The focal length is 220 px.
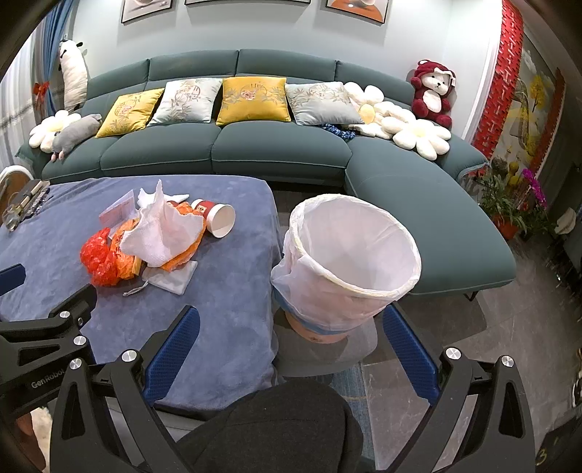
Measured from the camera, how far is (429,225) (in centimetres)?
68.7

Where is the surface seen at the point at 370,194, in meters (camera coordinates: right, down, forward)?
(0.307, -0.199, 0.839)

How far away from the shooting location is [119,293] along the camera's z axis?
1.046 feet

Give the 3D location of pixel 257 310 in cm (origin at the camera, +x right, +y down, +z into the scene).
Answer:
(-5.7, 10.7, 35.1)

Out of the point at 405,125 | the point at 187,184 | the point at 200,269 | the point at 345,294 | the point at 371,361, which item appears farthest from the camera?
the point at 405,125

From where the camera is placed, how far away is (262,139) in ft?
3.336

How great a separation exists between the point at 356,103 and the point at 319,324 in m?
1.496

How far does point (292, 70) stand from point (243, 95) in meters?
0.468

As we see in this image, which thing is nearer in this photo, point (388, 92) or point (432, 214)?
point (432, 214)

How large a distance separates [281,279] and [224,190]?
328mm

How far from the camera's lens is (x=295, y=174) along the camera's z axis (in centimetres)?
111.0

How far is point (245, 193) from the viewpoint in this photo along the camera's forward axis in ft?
1.901

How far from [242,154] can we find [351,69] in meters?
1.140

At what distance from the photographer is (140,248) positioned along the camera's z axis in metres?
0.302

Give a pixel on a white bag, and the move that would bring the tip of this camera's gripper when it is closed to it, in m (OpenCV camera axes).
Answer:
(301, 287), offset (0.013, 0.029, 0.214)

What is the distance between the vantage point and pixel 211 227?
1.370ft

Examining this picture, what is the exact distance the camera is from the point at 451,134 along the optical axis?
120.7 centimetres

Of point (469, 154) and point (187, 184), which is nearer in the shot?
point (187, 184)

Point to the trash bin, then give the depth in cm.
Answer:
(349,262), 54.8 cm
